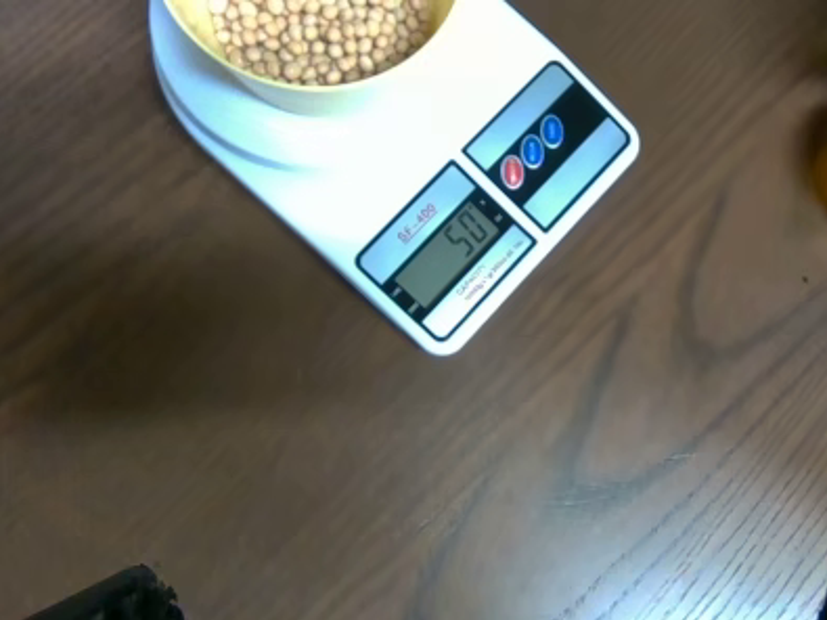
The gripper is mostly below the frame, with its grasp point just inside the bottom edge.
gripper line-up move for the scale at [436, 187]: left: 3.1 centimetres / up: 1.2 centimetres
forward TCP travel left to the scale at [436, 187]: 25.1 centimetres
